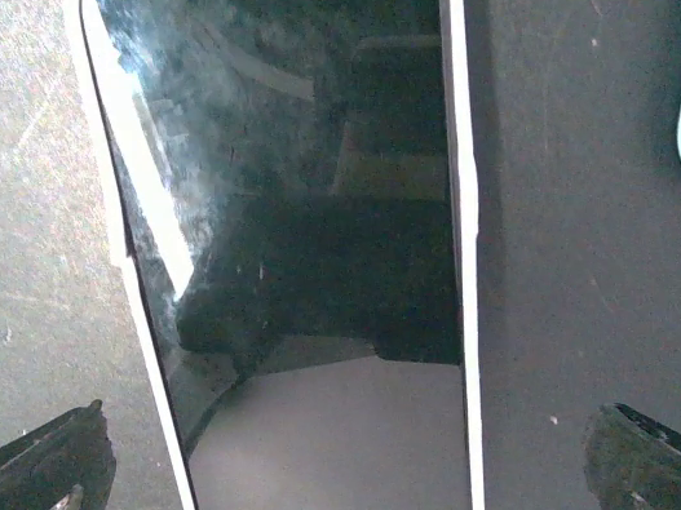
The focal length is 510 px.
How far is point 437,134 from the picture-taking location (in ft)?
0.35

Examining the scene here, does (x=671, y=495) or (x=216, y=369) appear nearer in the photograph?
(x=671, y=495)

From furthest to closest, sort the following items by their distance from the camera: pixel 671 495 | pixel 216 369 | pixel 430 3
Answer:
pixel 216 369 > pixel 430 3 > pixel 671 495

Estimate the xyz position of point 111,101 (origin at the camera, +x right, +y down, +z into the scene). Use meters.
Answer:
(-0.049, -0.033, 0.107)

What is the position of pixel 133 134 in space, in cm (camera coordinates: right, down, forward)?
(-4.5, -2.6, 10.9)

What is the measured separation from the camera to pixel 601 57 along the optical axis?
4.21 inches

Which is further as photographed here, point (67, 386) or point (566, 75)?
point (67, 386)

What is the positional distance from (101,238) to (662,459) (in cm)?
12.1

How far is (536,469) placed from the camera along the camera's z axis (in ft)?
0.45

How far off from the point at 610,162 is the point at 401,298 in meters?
0.06

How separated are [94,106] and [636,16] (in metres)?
0.12

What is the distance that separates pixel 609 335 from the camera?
0.407ft

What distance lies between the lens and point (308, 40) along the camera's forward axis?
10.3 centimetres

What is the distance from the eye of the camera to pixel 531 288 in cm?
12.2

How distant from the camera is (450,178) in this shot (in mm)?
110

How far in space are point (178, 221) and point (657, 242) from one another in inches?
4.34

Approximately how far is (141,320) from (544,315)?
0.10 meters

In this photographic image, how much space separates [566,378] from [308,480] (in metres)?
0.07

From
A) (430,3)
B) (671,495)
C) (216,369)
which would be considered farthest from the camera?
(216,369)

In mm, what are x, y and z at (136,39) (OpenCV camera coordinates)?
(-42, -45, 104)

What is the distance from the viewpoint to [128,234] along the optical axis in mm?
116

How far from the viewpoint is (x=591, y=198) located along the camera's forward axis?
4.53 inches
